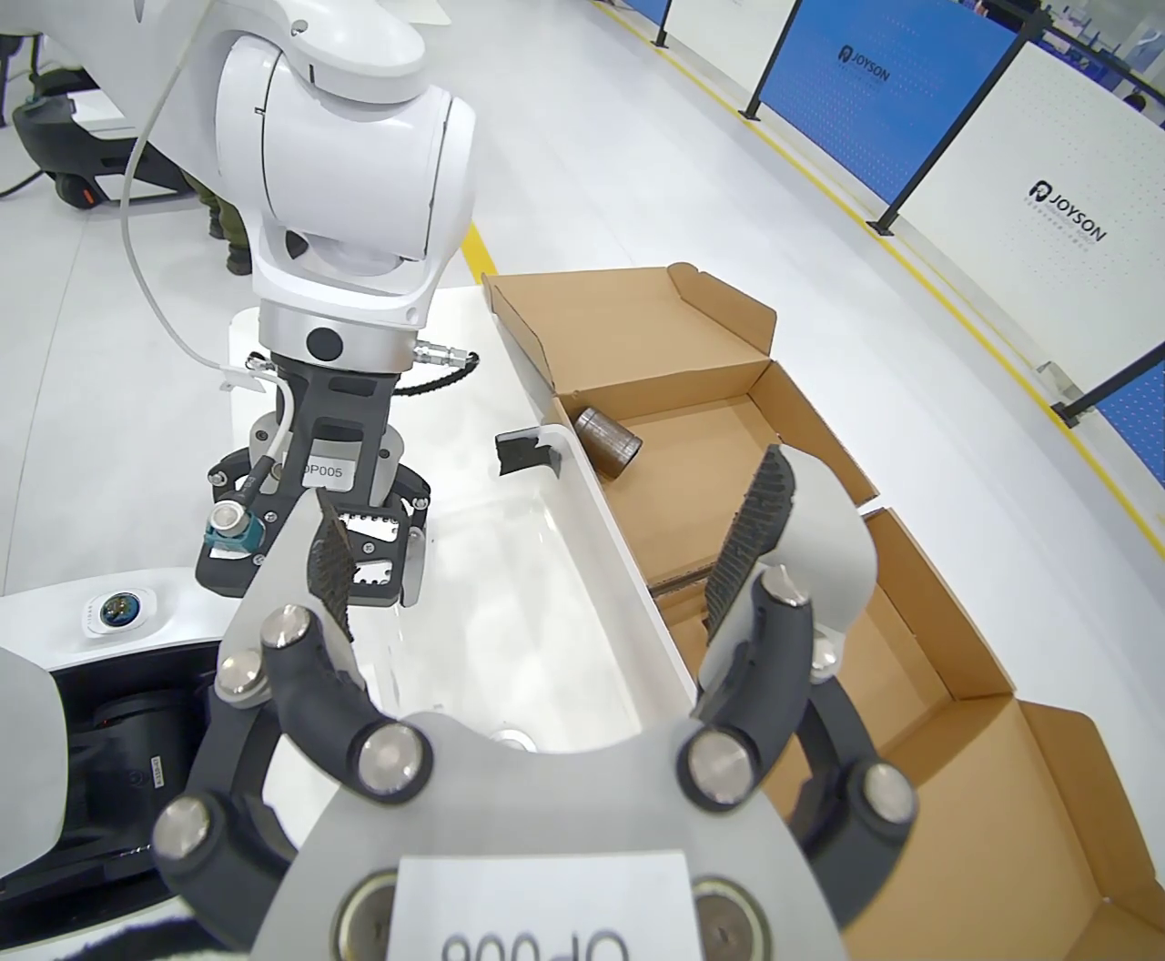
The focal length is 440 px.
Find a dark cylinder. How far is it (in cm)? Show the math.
Pixel: (609, 440)
Opposite edges: (574, 421), (630, 463)
Size in the image = √((630 − 574)² + (463 − 421)²) = 70 px
Real size ≈ 7.4 cm
Depth = focal length × real size / size in the image = 440 × 7.4 / 70 = 46.5 cm
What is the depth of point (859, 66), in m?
2.384
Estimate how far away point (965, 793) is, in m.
0.326
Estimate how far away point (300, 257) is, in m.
0.198
